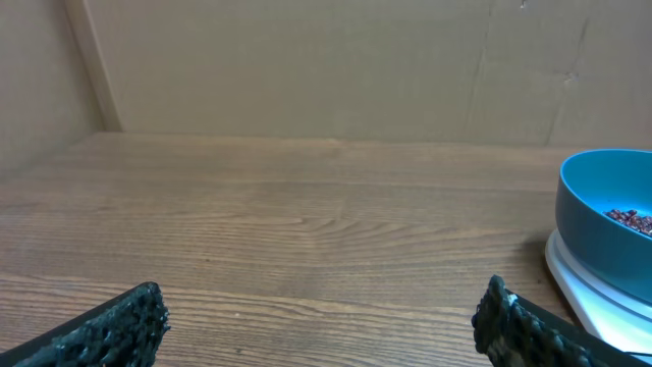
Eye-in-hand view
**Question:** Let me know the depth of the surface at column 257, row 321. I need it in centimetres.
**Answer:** Approximately 28.5 cm.

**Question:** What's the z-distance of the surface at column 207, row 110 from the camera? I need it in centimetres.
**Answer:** Approximately 63.2 cm.

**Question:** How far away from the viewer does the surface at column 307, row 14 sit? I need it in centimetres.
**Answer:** Approximately 53.1 cm.

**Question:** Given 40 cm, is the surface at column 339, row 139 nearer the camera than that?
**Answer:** Nope.

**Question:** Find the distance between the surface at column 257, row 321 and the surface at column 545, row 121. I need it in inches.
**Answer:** Approximately 22.6 in.

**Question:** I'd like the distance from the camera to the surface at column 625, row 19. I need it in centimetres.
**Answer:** Approximately 48.9 cm.

